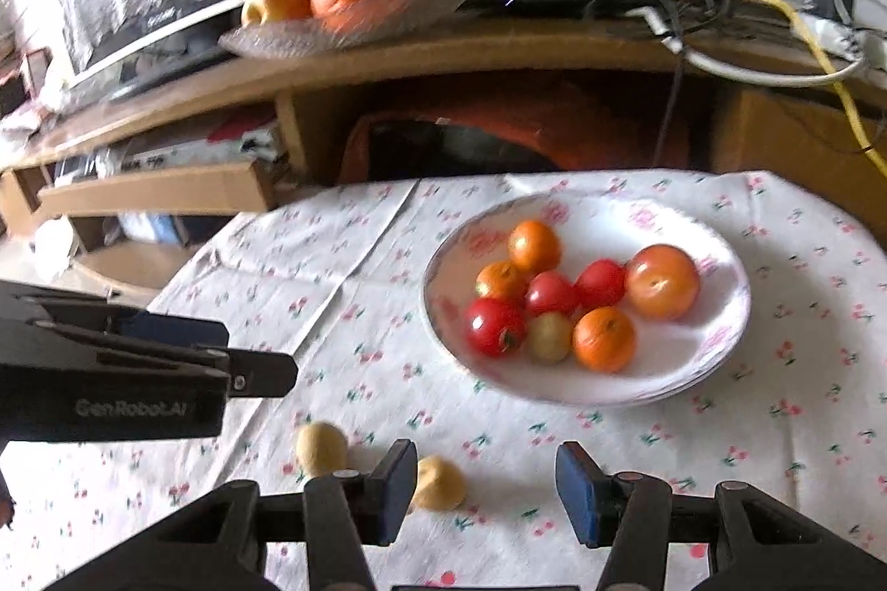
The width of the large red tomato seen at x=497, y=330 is 3.0 centimeters.
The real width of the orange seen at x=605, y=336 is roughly 3.2 centimeters.
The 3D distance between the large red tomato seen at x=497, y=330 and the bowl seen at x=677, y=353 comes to 9.6 centimeters.
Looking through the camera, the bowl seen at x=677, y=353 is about 24.2 centimeters away.
